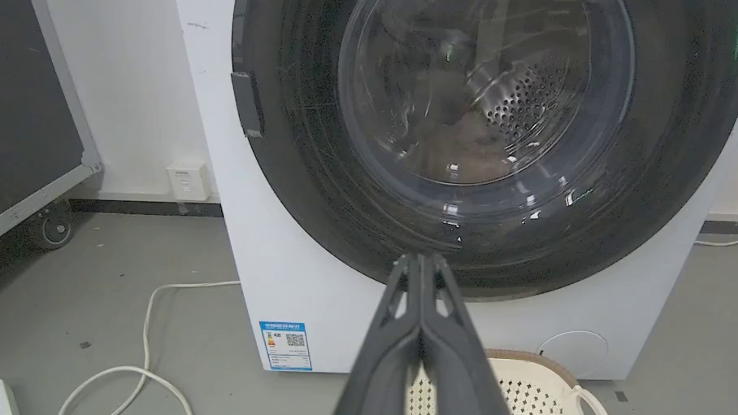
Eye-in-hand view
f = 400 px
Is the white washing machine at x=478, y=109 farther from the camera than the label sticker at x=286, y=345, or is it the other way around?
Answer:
label sticker
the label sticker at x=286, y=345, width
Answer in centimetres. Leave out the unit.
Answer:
6.7
